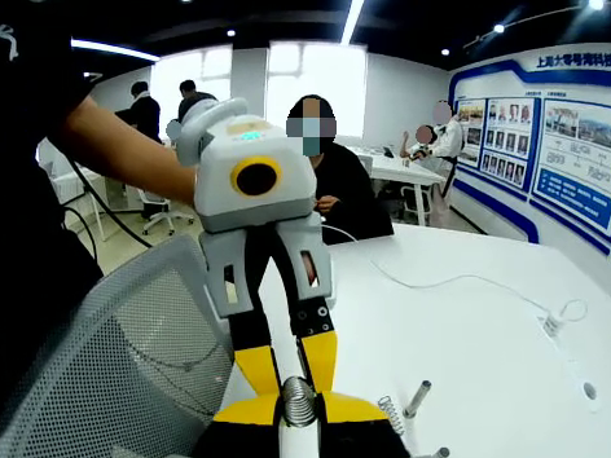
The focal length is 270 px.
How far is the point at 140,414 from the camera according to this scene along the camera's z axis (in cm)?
19.1

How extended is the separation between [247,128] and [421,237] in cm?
72.2

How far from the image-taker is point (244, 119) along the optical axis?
158 mm

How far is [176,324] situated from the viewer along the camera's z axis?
0.289 metres

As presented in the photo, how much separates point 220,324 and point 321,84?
4.628 m

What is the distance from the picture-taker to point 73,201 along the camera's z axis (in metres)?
3.424

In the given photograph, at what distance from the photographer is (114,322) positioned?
210mm

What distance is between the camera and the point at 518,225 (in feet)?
7.831

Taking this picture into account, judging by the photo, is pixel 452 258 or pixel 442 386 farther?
pixel 452 258

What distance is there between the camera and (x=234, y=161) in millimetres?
139

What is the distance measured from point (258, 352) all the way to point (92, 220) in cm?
402.5

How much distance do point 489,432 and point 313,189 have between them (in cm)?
34.0

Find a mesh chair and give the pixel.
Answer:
[104,374]

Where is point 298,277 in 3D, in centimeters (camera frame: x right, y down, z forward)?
(-0.4, 3.0, 16.7)

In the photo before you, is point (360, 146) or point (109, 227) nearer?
point (109, 227)

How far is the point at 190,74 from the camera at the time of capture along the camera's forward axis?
415.0 centimetres

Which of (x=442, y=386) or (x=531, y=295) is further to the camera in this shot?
(x=531, y=295)

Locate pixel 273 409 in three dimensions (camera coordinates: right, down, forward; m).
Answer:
(-0.011, 0.064, 0.081)
